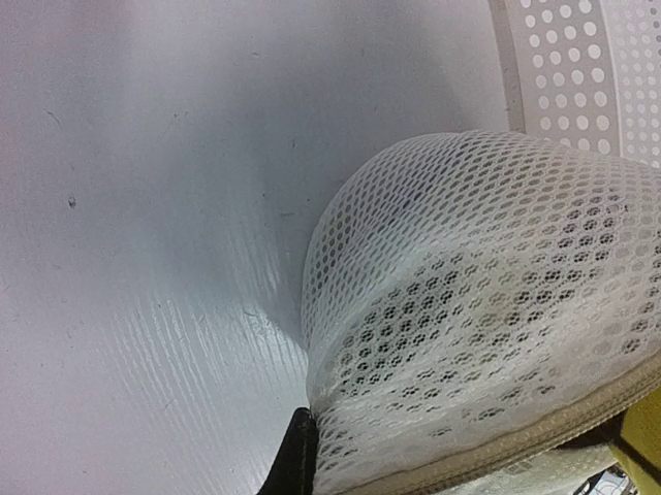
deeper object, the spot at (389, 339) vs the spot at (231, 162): spot at (231, 162)
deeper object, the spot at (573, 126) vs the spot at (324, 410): spot at (573, 126)
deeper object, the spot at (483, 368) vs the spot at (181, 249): spot at (181, 249)
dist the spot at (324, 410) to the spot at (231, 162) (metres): 0.118
